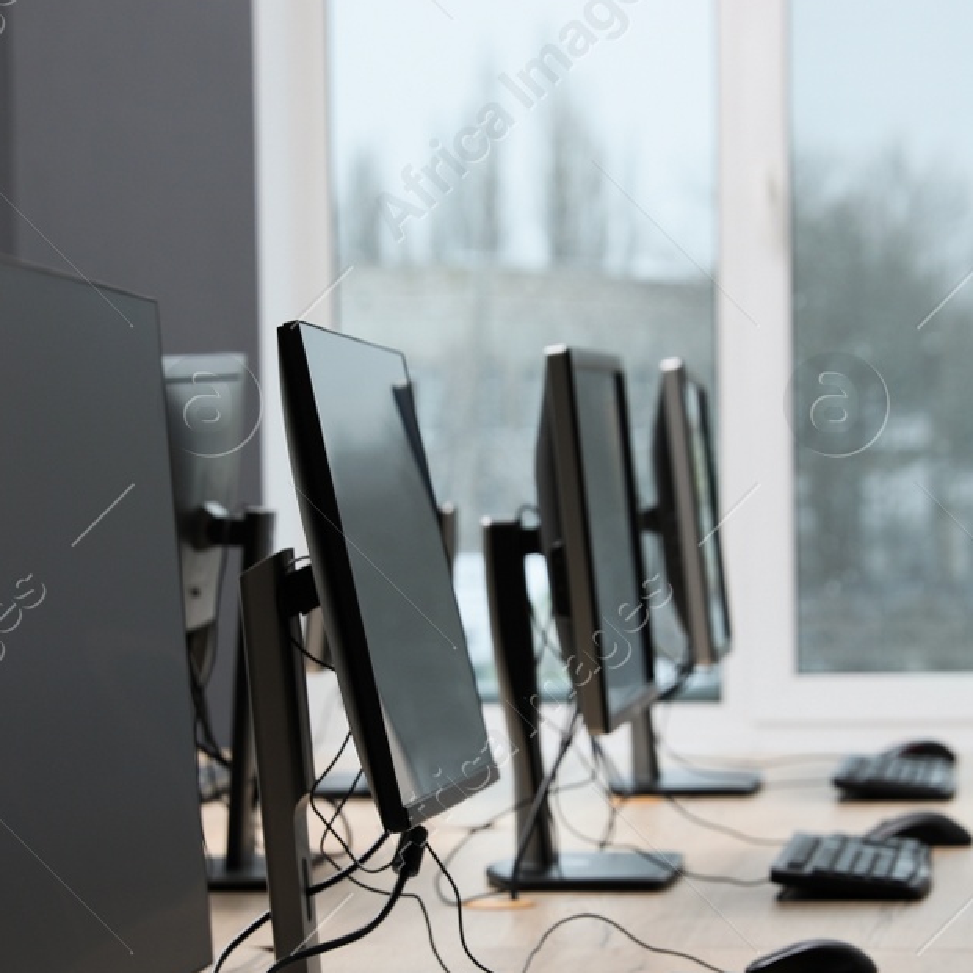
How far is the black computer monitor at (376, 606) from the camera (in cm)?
162.6
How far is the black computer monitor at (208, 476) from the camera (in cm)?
244.5
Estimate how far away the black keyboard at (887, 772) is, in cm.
318.6
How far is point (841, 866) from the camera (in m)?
2.381
